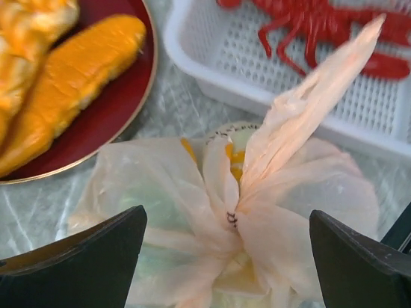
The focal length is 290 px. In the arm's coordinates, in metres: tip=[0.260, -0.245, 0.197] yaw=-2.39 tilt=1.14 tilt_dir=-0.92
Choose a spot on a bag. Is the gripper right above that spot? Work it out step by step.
Bag: pixel (280, 230)
Spot straight below the gripper: (213, 226)
Offset right in the picture ~ 0.047 m
Offset up in the picture ~ -0.003 m
Picture right, in the arm's axes = (cos(yaw), sin(yaw)) = (cos(-2.39), sin(-2.39)) = (-0.731, -0.683)
Picture up, in the arm's axes = (-sin(yaw), cos(yaw)) = (0.683, -0.731)
Move = offset right * picture right + offset up * picture up = 0.047 * (-0.731, -0.683) + (-0.003) * (0.683, -0.731) = (-0.036, -0.030) m
Target = tip + move = (0.260, -0.245) + (-0.036, -0.030) = (0.224, -0.275) m
Distance to move = sqrt((-0.036)**2 + (-0.030)**2) = 0.047 m
Lined up (within 0.02 m)? 0.047 >= 0.02, so no
